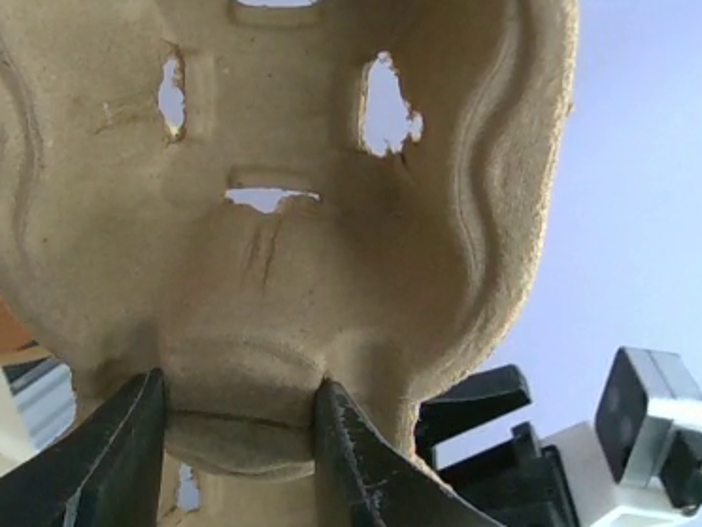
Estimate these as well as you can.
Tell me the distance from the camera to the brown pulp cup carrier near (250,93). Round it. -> 14 cm
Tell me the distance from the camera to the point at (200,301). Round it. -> 14 cm
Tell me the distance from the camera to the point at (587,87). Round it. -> 59 cm
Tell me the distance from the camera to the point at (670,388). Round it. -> 28 cm
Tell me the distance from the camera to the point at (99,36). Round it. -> 13 cm
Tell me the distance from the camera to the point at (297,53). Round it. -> 14 cm
